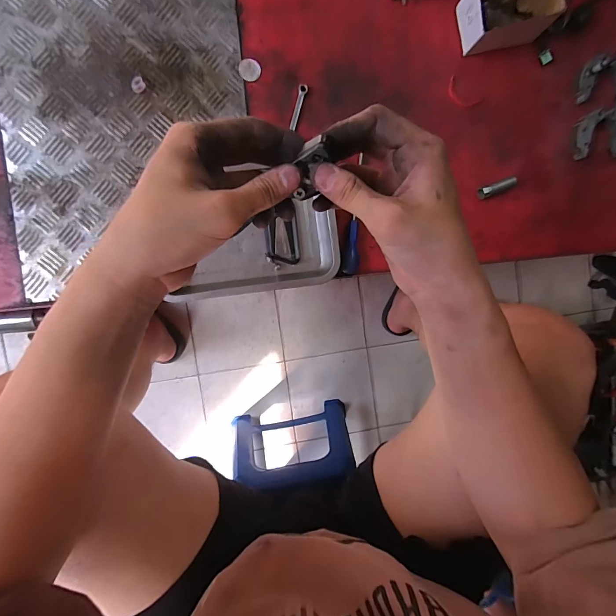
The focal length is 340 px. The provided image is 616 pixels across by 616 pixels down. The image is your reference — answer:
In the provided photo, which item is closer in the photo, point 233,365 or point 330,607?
point 330,607

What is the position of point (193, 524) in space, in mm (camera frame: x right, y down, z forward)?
(-120, 226, 366)

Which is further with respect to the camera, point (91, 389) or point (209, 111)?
point (209, 111)

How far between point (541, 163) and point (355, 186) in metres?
0.621

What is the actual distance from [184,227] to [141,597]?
0.355 meters

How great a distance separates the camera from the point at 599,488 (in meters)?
0.888

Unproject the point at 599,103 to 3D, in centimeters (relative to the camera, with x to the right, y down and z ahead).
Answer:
(53.7, -37.9, 62.1)

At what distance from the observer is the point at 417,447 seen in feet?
1.334

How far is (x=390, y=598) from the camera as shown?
261 millimetres

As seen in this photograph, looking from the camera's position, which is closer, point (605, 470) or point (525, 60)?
point (525, 60)

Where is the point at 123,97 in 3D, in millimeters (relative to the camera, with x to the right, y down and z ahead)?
(-312, -357, 558)

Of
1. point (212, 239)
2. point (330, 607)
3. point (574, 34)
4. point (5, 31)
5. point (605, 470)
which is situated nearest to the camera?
point (212, 239)

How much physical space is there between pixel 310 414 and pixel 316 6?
0.817 m

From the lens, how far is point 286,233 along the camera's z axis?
58.8cm

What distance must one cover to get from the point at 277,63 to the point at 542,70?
0.488 meters

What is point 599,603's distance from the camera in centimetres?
21.8

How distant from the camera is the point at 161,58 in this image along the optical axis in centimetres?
55.9

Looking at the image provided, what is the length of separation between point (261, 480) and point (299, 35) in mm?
774

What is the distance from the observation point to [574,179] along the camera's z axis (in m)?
0.635

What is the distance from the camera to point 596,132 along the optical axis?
24.64 inches

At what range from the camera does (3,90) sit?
1.770 ft

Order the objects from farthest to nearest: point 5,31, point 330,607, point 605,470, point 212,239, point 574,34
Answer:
point 605,470 > point 574,34 > point 5,31 > point 330,607 > point 212,239

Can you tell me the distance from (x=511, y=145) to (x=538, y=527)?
628mm
